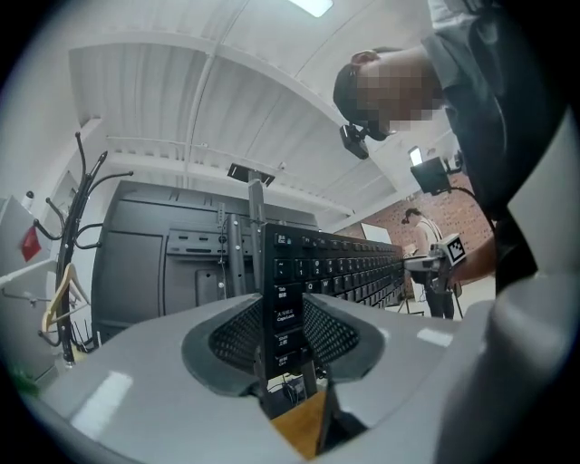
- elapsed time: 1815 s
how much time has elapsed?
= 1815 s have elapsed.
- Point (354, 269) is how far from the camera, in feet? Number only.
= 0.5
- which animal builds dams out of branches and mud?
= the beaver
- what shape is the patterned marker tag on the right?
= The marker tag is square.
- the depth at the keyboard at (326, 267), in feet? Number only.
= 0.4
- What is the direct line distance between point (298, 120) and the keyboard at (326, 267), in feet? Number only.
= 6.3
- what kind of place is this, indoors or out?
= It's indoors, in a room with a white ceiling and a brick wall at the back.
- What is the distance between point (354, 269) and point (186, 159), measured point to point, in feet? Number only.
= 7.4
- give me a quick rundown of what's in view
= A gripper's two dark, textured fingers are holding a black keyboard on its edge. A person in dark clothing leans in from the right with gear on their head, and another person stands further back. There's a dark coat rack on the left and a large dark panel behind the keyboard.
